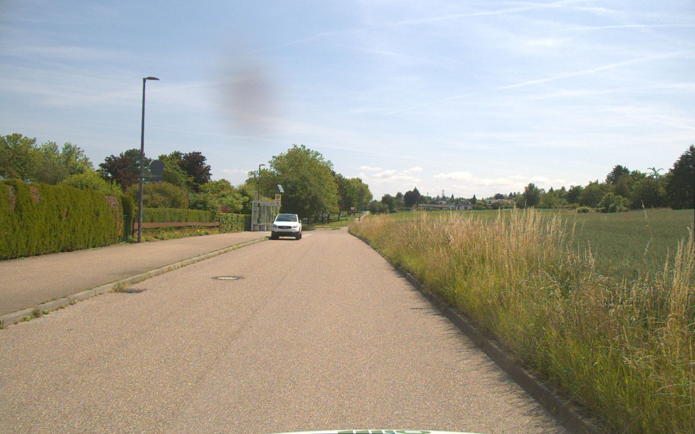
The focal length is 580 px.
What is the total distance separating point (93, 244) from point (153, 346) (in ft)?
44.5

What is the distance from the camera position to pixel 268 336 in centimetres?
738

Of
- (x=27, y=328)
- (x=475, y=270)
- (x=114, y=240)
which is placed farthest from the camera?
(x=114, y=240)

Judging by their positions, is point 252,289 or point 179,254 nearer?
point 252,289

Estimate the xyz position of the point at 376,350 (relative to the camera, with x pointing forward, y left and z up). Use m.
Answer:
(6.77, -0.27, -1.52)

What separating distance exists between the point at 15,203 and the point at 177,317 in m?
8.17

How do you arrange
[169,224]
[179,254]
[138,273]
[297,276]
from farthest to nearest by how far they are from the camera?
[169,224]
[179,254]
[297,276]
[138,273]

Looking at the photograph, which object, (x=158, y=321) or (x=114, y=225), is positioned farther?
(x=114, y=225)

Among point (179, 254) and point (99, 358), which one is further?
point (179, 254)

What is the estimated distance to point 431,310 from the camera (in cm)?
954

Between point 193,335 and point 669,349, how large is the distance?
18.0ft

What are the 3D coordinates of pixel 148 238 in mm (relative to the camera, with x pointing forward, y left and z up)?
(24058, 8400, -992)

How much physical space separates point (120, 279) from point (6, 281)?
197 centimetres

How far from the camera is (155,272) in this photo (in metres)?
13.8

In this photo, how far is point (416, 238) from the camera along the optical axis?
15497mm

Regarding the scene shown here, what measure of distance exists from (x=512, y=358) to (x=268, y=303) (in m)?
5.16

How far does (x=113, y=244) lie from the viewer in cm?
2079

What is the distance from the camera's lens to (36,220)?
593 inches

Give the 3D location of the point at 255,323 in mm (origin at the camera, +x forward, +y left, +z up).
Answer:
(8158, 1364, -1471)

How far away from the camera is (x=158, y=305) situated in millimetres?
9623

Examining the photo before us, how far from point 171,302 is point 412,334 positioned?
4.59 m

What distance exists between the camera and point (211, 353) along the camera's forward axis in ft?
21.2

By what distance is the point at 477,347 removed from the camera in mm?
6948
